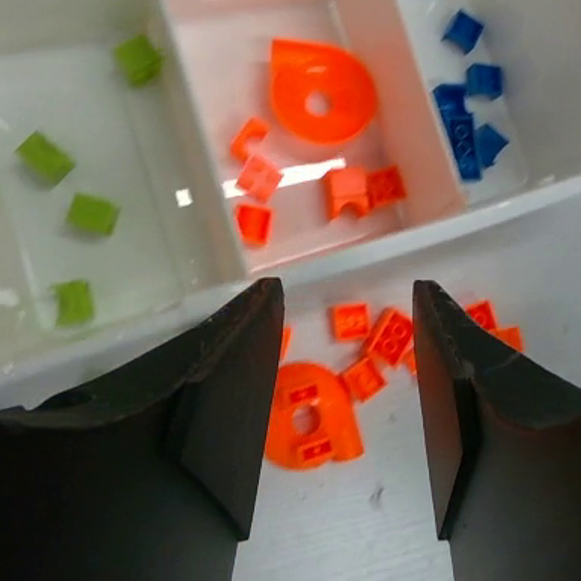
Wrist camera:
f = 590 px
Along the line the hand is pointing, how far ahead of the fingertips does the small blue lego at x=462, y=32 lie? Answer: Approximately 19.1 centimeters
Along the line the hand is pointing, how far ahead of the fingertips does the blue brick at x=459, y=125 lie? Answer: Approximately 13.4 centimeters
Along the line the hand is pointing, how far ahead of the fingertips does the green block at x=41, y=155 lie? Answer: Approximately 8.8 centimeters
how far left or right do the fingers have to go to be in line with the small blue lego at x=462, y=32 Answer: 5.1 centimeters right
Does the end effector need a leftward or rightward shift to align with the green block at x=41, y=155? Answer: Left
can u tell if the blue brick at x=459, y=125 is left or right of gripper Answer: Right
